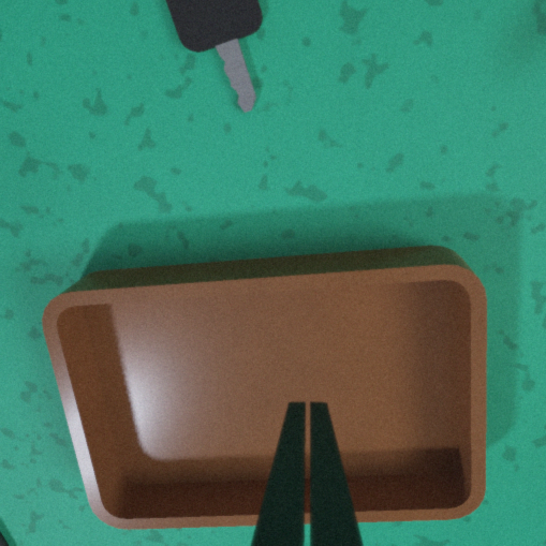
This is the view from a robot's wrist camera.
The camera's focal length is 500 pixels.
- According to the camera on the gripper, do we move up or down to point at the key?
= up
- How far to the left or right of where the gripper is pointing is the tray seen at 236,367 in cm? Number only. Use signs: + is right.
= -2.3
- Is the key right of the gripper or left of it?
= left
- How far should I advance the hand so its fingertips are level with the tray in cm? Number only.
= 6.8
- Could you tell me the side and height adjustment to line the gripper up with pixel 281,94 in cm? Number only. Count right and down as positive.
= [-0.8, -5.6]
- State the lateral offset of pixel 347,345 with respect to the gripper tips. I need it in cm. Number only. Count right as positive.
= +1.2
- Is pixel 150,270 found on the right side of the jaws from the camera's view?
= no
